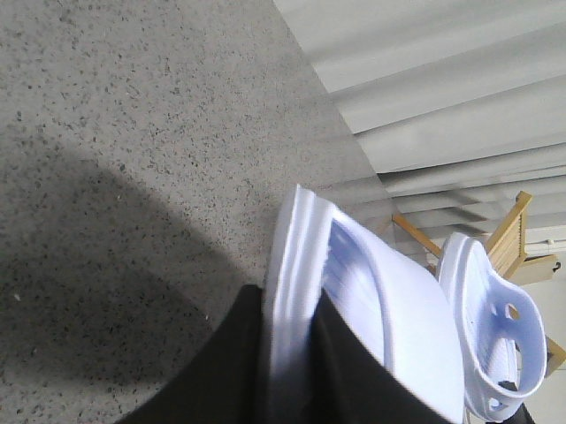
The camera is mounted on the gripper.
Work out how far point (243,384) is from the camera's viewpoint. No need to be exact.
About 3 in from the camera.
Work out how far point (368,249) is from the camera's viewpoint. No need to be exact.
About 5 in from the camera.
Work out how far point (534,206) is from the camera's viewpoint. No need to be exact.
About 41 in from the camera.
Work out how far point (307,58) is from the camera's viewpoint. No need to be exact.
About 22 in from the camera.
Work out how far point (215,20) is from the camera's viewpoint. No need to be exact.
About 14 in from the camera.
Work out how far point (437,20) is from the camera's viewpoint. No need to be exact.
About 21 in from the camera.
